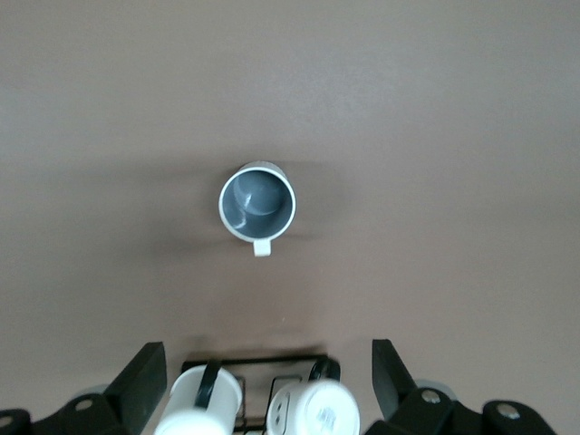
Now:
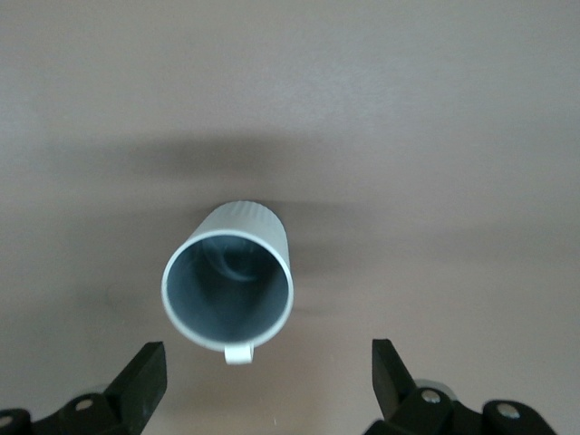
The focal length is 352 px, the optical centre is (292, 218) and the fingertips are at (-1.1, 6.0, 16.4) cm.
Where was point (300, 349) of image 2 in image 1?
[301, 264]
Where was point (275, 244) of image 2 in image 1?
[285, 177]
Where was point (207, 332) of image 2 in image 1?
[243, 232]
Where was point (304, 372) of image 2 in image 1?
[304, 281]
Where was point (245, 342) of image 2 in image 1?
[266, 237]
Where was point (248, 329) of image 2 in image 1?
[269, 231]
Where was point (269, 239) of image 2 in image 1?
[281, 174]
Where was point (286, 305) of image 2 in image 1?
[291, 213]
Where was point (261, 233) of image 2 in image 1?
[276, 170]
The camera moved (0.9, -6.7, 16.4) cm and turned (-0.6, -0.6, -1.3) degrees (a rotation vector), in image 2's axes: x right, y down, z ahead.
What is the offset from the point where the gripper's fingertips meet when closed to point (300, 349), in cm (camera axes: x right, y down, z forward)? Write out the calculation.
Same point in image 1: (301, 264)
Lens distortion: small
Corrected for the turn = (301, 264) rotated by (0.6, 0.6, 1.3) degrees = (304, 261)
Disparity in y = 261 − 349 = -88 px
Pixels from centre = 261 − 218 = 43 px
Depth = (focal length × move down − pixels from centre × move ahead) / disparity = (352 × (-6.7) − 43 × 16.4) / (-88) = (-2358.4 − 705.2) / (-88) = -3063.6 / (-88) = 34.8 cm
Right of the camera = (x − centre x) × depth / focal length = (300 − 292) × 34.8 / 352 = 0.8 cm
Down from the camera = (y − centre y) × depth / focal length = (349 − 218) × 34.8 / 352 = 13.0 cm
Offset = (right, down, depth) − fingertips = (0.8, 13.0, 34.8) − (-1.1, 6.0, 16.4) = (1.9, 7.0, 18.4) cm
Would closing now pinch that exact spot? no
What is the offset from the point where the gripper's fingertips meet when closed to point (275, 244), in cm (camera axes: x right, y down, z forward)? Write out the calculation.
Same point in image 1: (285, 177)
Lens distortion: small
Corrected for the turn = (285, 177) rotated by (0.6, 0.6, 1.3) degrees = (290, 173)
Disparity in y = 173 − 244 = -71 px
Pixels from centre = 173 − 218 = -45 px
Depth = (focal length × move down − pixels from centre × move ahead) / disparity = (352 × (-6.7) − (-45) × 16.4) / (-71) = (-2358.4 − (-738)) / (-71) = -1620.4 / (-71) = 22.8 cm
Right of the camera = (x − centre x) × depth / focal length = (275 − 292) × 22.8 / 352 = -1.1 cm
Down from the camera = (y − centre y) × depth / focal length = (244 − 218) × 22.8 / 352 = 1.7 cm
Offset = (right, down, depth) − fingertips = (-1.1, 1.7, 22.8) − (-1.1, 6.0, 16.4) = (0.0, -4.3, 6.4) cm
Would closing now pinch that exact spot? no
